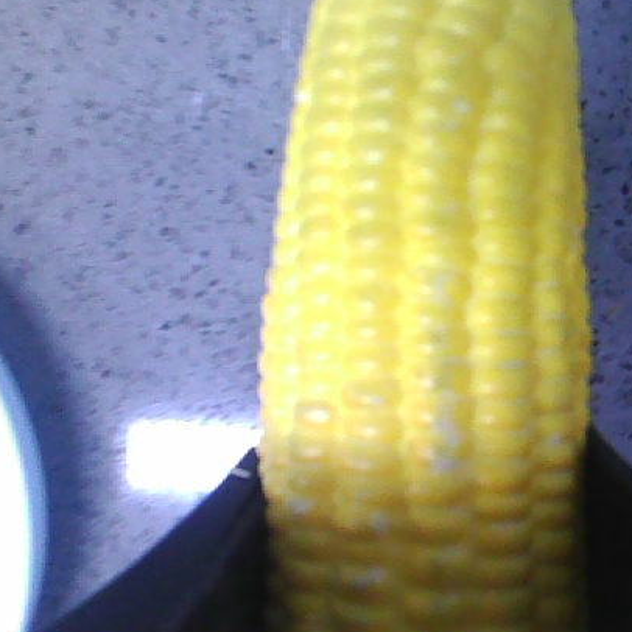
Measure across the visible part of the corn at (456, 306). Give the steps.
Real size ≈ 4.3 cm
Edge pixels: (263, 306), (587, 306)
Size in pixels = 587 - 263 = 324 px
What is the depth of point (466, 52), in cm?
9.5
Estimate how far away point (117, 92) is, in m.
0.21
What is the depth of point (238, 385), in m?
0.21
